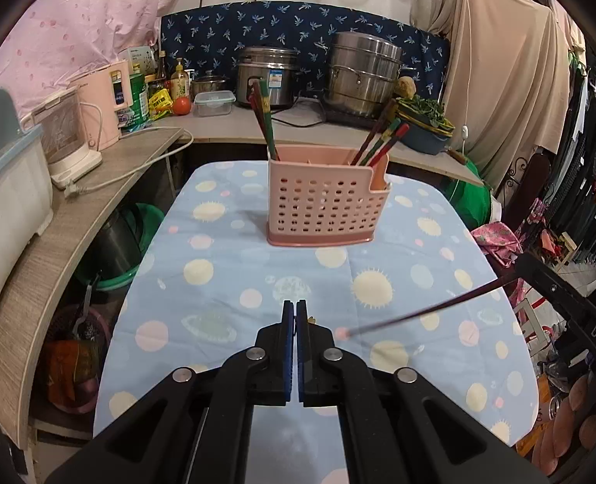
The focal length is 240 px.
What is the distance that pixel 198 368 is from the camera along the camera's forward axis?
22.9cm

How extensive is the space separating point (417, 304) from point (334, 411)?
202 mm

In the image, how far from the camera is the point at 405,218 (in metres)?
0.473

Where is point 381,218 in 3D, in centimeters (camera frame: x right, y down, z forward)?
(17.0, -4.9, 46.2)

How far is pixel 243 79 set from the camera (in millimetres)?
735

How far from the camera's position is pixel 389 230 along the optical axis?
0.436m

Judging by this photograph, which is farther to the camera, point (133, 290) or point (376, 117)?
point (376, 117)

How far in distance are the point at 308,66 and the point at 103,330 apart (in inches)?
51.04

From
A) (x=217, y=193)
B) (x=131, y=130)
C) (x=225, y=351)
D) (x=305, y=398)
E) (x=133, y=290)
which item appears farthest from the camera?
(x=131, y=130)

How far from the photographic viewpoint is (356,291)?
1.087 feet

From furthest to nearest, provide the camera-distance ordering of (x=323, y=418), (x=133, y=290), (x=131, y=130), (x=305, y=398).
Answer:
(x=131, y=130) > (x=133, y=290) > (x=323, y=418) > (x=305, y=398)

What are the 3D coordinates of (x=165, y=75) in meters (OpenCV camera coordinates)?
(-0.589, -0.748, 0.746)

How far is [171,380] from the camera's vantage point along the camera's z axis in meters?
0.059

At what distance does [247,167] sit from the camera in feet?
1.832

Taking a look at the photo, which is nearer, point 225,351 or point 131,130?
point 225,351

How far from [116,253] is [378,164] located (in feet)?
2.083

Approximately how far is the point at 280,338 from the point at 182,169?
83.6 centimetres

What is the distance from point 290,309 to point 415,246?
376 millimetres

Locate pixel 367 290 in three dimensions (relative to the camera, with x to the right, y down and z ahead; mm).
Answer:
(102, 70, 334)

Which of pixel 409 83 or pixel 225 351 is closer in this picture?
pixel 225 351

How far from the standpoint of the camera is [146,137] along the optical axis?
0.523m

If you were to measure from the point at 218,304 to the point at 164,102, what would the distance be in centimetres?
89.4

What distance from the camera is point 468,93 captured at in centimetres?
77.3
